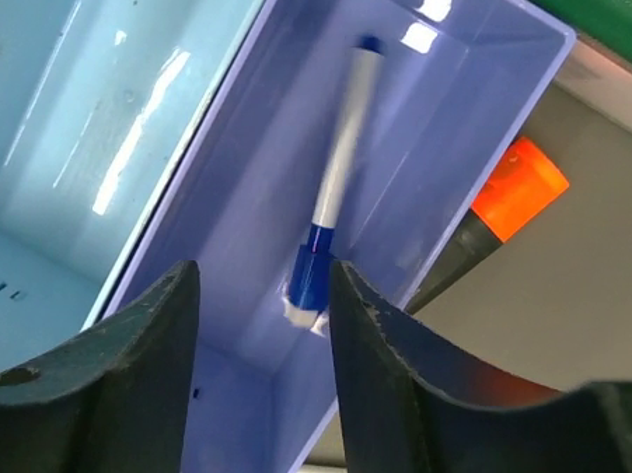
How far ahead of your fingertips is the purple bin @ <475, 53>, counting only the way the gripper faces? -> Estimated 8.3 cm.
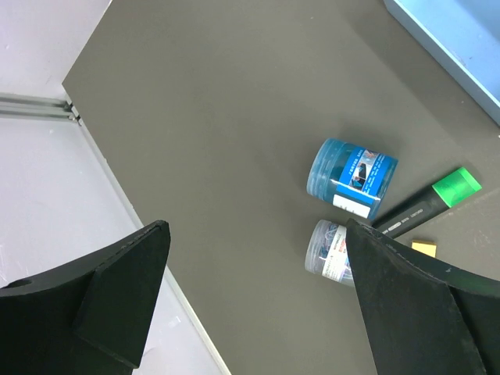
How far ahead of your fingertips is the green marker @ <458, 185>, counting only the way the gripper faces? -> Estimated 10.6 cm.
